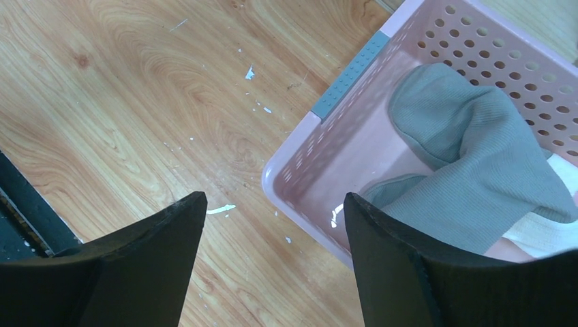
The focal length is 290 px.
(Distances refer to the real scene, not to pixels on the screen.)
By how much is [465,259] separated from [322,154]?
21.3 centimetres

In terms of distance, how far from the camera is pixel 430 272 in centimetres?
6.2

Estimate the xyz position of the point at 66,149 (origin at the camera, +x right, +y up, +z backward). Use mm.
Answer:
(-214, 12, -283)

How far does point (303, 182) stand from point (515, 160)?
160 millimetres

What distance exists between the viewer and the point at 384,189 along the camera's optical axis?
0.257 metres

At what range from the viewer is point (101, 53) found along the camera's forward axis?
29.9 cm

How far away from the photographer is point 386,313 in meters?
0.089

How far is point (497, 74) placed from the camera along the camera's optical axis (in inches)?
9.63

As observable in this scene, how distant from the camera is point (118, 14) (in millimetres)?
306

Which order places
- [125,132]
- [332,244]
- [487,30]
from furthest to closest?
[125,132] > [487,30] > [332,244]

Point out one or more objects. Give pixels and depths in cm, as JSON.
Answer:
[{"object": "pink basket", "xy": [351, 86], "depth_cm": 20.5}, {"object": "grey briefs", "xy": [470, 163], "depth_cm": 19.0}]

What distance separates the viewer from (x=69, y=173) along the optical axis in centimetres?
27.9

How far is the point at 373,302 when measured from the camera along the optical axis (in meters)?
0.102

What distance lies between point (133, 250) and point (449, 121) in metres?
0.251

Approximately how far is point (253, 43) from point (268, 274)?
0.227 meters

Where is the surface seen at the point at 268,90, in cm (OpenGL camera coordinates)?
(-1.7, 7.1, -29.2)

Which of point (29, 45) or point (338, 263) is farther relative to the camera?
point (29, 45)

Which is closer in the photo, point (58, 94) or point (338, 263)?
point (338, 263)
